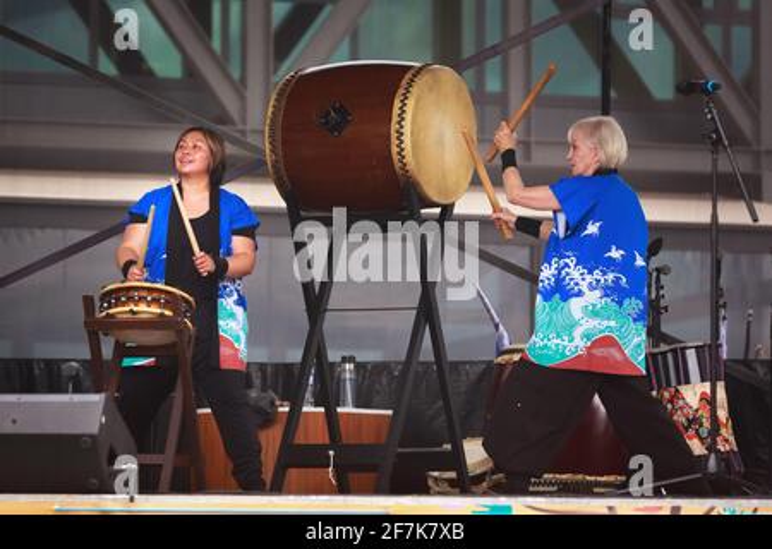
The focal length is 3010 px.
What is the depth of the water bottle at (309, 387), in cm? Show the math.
Edge pixels: (312, 368), (311, 407)
Physical size across the view ≈ 16.5 cm
Size in pixels = √((312 − 311)² + (407 − 368)²) = 39 px
Depth = focal length × physical size / size in pixels = 3010 × 16.5 / 39 = 1273.5 cm
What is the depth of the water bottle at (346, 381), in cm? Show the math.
Edge pixels: (348, 355), (347, 408)
Physical size across the view ≈ 23.2 cm
Size in pixels = √((348 − 347)² + (408 − 355)²) = 53 px
Depth = focal length × physical size / size in pixels = 3010 × 23.2 / 53 = 1317.6 cm
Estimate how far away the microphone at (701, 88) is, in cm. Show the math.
Edge pixels: (676, 87), (721, 87)
Physical size across the view ≈ 15.7 cm
Size in pixels = 721 − 676 = 45 px
Depth = focal length × physical size / size in pixels = 3010 × 15.7 / 45 = 1050.2 cm
